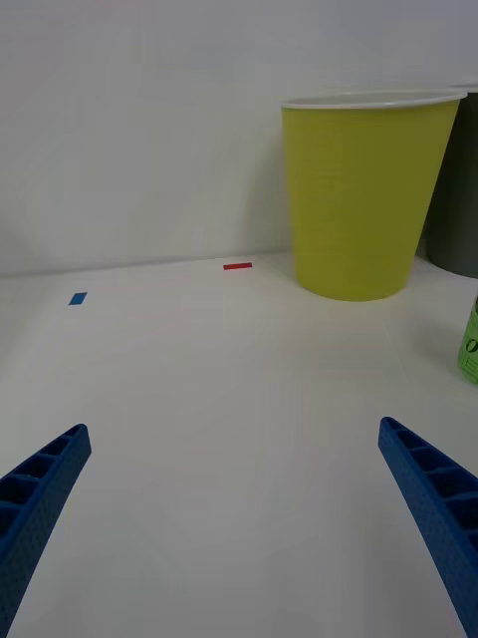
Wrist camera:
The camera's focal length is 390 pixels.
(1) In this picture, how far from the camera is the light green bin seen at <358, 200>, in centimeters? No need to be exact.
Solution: about 43 cm
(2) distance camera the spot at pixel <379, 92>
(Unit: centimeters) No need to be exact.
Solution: about 53 cm
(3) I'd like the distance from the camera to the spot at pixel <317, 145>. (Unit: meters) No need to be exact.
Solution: about 0.41 m
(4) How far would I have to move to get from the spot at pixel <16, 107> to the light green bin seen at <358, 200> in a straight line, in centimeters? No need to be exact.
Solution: about 47 cm
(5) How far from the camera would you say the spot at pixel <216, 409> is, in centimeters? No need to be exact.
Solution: about 36 cm
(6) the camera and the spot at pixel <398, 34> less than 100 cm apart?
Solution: yes
